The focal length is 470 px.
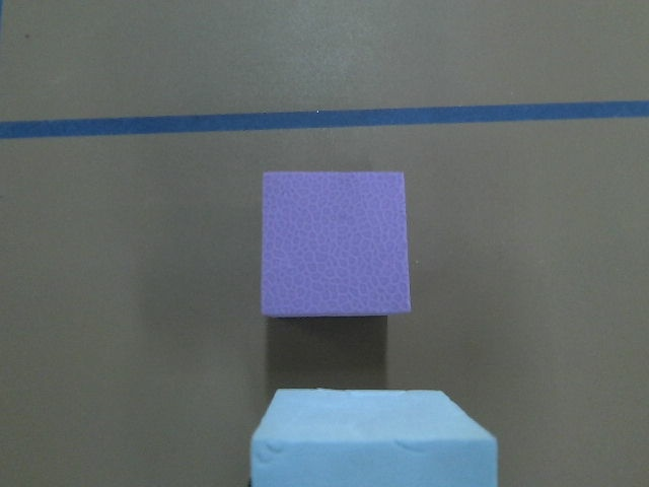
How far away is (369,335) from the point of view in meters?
0.25

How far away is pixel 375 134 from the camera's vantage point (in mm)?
266

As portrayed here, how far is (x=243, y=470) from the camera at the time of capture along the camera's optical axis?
0.771 feet

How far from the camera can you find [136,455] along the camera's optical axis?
235mm

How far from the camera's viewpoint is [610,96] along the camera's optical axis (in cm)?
27.4

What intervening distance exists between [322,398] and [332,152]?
0.15 meters

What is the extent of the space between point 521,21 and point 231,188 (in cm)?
19.9

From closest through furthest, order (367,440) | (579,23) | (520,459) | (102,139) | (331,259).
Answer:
(367,440), (331,259), (520,459), (102,139), (579,23)

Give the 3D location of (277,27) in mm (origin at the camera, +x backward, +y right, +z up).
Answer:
(-274, -28, 125)

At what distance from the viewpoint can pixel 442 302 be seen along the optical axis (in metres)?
0.25

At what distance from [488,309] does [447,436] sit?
138 mm

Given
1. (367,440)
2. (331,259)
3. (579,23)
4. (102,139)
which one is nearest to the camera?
(367,440)

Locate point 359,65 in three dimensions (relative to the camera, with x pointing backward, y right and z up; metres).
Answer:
(-0.272, 0.020, 0.103)

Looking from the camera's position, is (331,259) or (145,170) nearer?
(331,259)

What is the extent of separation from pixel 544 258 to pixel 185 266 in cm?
19.6

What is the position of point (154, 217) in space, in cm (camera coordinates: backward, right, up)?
(-25.4, -9.2, 1.3)

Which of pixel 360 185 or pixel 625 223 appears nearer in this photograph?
pixel 360 185

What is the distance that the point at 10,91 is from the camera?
263 millimetres

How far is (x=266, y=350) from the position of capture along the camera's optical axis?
9.63 inches

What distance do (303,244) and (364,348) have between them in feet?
0.27

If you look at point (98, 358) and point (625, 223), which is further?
point (625, 223)

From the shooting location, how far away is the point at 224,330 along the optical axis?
0.806 feet

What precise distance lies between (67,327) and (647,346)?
0.31 m
